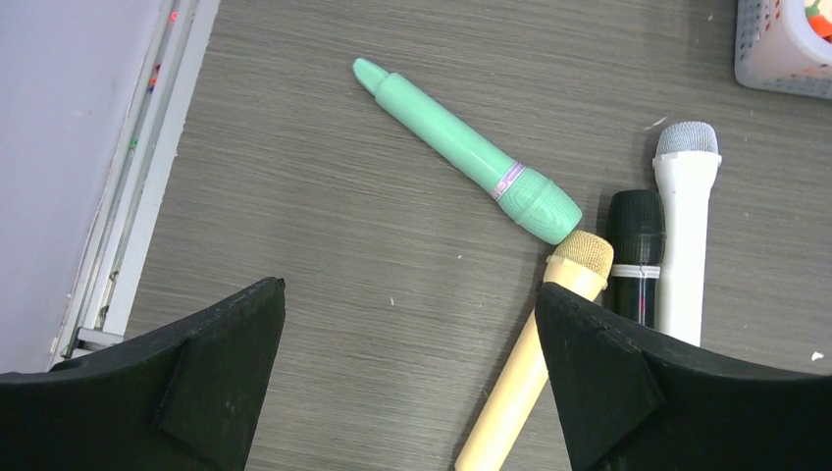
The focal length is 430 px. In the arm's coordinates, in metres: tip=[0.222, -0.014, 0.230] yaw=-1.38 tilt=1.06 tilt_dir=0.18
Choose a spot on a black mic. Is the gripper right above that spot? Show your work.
Black mic: at (637, 218)
Where the gripper would land: (405, 306)
Gap right in the picture ≈ 0.184 m
Gap up in the picture ≈ 0.068 m
Picture right, in the arm's axes = (cos(yaw), sin(yaw)) = (cos(-1.38), sin(-1.38)) = (0.190, -0.982)
Picture up, in the arm's axes = (-sin(yaw), cos(yaw)) = (0.982, 0.190)
Move = gap right × picture right + gap up × picture up = 0.184 × (0.190, -0.982) + 0.068 × (0.982, 0.190) = (0.102, -0.168) m
New position = tip + move = (0.222, -0.014) + (0.102, -0.168) = (0.324, -0.182) m
Length of the move = √(0.102² + (-0.168)²) = 0.197 m
Lined up (within 0.02 m)? 0.197 ≥ 0.02, so no
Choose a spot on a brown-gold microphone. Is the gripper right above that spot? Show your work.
Brown-gold microphone: at (579, 264)
Where the gripper would land: (405, 306)
Gap right in the picture ≈ 0.132 m
Gap up in the picture ≈ 0.030 m
Picture right, in the arm's axes = (cos(yaw), sin(yaw)) = (cos(-1.38), sin(-1.38)) = (0.190, -0.982)
Picture up, in the arm's axes = (-sin(yaw), cos(yaw)) = (0.982, 0.190)
Move = gap right × picture right + gap up × picture up = 0.132 × (0.190, -0.982) + 0.030 × (0.982, 0.190) = (0.055, -0.124) m
New position = tip + move = (0.222, -0.014) + (0.055, -0.124) = (0.277, -0.138) m
Length of the move = √(0.055² + (-0.124)²) = 0.136 m
Lined up (within 0.02 m)? 0.136 ≥ 0.02, so no
